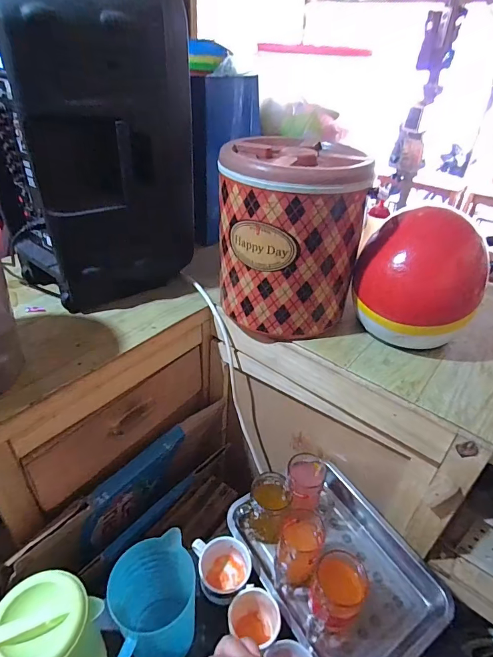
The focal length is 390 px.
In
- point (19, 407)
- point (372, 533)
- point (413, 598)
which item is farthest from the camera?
point (372, 533)

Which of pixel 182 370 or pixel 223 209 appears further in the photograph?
pixel 182 370

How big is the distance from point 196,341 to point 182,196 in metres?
0.31

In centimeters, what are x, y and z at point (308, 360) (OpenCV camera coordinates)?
(11.8, 6.0, 73.8)

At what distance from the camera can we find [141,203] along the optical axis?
0.73m

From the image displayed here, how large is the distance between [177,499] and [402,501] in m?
0.47

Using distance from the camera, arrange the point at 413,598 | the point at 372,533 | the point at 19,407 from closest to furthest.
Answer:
the point at 19,407, the point at 413,598, the point at 372,533

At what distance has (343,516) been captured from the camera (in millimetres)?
771

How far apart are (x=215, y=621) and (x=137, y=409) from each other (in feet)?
1.25

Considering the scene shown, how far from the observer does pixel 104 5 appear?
22.46 inches

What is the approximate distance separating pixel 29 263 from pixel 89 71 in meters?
0.42

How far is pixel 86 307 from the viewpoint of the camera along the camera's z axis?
0.79m

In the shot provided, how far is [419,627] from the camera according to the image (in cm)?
62.4

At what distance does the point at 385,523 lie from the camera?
737 millimetres

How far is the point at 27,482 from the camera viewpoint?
0.65 m

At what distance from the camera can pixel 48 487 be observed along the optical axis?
67.6cm

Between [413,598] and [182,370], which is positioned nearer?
[413,598]

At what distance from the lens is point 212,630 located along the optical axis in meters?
0.63

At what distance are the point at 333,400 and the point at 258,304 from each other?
0.23 meters

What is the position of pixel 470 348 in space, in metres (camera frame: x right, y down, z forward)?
(0.437, 0.040, 0.761)

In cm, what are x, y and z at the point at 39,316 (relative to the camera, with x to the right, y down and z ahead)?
(-41.6, -2.5, 78.4)

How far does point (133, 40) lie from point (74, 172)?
22.6cm

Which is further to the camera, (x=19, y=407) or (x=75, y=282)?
(x=75, y=282)
